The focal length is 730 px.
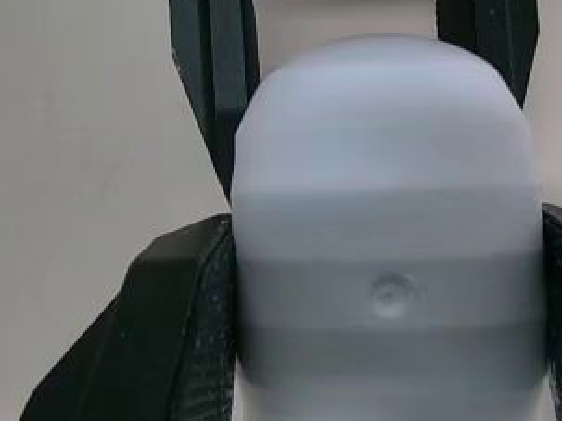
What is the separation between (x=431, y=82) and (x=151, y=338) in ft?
0.149

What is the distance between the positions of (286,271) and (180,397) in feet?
0.088

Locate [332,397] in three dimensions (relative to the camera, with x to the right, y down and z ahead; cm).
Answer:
(0.6, 2.2, 8.8)

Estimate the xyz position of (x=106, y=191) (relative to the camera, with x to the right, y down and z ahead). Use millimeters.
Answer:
(-47, -5, 200)

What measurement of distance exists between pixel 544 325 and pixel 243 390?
3.9 cm

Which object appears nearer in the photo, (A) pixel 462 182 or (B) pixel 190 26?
(A) pixel 462 182

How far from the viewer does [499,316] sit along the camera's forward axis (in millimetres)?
86

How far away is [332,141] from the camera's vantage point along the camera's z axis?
87 mm

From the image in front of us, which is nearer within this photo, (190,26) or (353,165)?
(353,165)

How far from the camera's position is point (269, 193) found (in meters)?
0.089

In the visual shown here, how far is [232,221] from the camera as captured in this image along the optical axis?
0.307ft

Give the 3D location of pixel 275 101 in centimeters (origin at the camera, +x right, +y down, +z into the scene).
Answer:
(-0.1, -1.4, 9.2)

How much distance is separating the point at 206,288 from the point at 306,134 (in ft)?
0.078

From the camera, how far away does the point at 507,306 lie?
3.39 inches

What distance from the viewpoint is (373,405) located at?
87mm

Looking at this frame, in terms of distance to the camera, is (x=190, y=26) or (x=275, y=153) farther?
(x=190, y=26)

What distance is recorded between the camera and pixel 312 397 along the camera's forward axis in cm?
8.9

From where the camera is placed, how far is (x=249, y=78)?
5.51 inches

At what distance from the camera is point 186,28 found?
0.138 m

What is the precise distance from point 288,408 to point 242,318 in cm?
1.2

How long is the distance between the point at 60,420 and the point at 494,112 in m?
0.059
